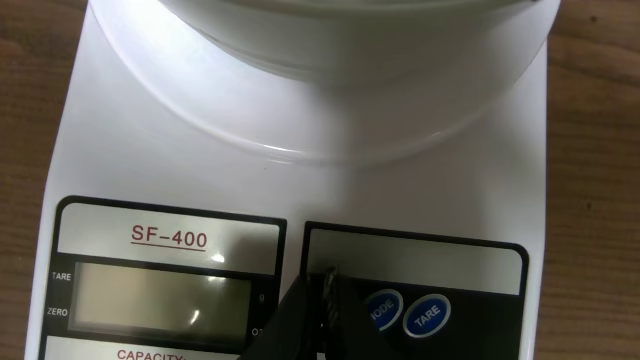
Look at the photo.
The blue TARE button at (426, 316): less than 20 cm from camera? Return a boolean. True
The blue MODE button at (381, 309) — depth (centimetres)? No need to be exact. 10
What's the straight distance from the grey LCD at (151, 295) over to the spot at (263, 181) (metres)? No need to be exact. 0.05
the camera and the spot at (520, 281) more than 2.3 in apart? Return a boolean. True
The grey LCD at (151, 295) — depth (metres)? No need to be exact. 0.09
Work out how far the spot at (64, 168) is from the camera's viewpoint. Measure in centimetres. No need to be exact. 10
